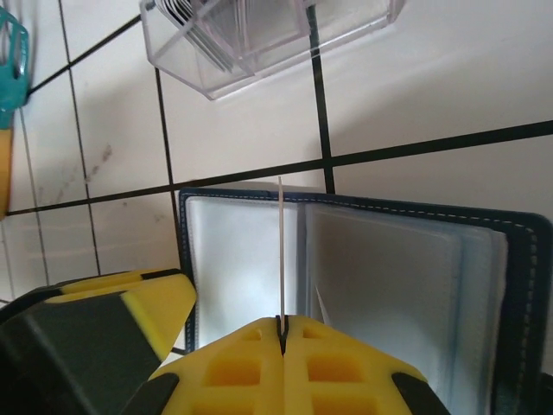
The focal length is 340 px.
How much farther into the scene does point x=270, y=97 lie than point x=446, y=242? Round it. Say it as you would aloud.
Four centimetres
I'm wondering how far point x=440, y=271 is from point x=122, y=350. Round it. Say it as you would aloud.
Thirteen centimetres
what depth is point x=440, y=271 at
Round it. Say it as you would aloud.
Eleven centimetres
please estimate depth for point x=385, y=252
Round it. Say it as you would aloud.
Twelve centimetres
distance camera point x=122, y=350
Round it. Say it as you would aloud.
Fourteen centimetres
